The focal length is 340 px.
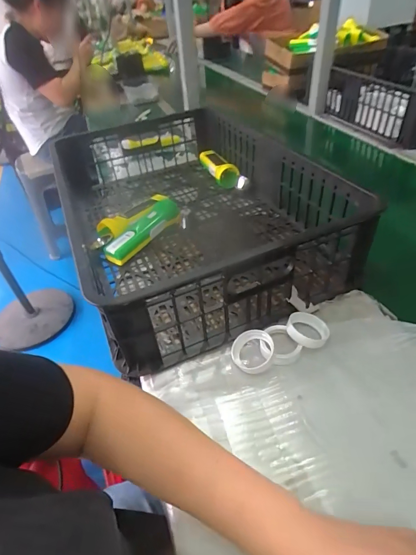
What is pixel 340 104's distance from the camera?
3.814ft

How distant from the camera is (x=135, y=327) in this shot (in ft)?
1.24

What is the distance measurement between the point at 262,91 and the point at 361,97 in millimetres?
621

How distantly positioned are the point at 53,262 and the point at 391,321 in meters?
1.83

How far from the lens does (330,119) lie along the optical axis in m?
1.11

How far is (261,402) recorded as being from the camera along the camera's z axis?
382mm

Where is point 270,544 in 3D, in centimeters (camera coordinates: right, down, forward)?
(4.5, 19.2, 24.3)

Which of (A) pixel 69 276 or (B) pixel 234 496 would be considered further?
(A) pixel 69 276

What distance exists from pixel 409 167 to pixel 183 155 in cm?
62.4

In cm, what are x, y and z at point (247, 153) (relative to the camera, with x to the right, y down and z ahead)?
(8.7, -27.5, 74.8)

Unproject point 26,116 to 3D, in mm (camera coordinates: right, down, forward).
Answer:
(-787, -698, 1463)

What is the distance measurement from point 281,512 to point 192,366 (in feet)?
0.65

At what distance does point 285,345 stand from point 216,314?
0.341ft

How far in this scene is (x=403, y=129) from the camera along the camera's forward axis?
0.94 m

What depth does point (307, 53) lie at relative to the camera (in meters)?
1.30

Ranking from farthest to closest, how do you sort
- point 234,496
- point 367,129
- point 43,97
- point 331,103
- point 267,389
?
point 43,97 > point 331,103 > point 367,129 > point 267,389 > point 234,496

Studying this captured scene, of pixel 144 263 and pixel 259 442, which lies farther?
pixel 144 263

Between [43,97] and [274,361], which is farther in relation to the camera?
[43,97]

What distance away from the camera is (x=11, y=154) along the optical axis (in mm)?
2052

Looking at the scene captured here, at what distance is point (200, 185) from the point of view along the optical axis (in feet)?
2.65

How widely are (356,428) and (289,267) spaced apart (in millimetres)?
194

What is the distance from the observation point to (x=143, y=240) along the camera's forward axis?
598 mm

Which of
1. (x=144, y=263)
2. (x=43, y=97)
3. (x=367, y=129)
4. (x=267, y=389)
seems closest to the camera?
(x=267, y=389)
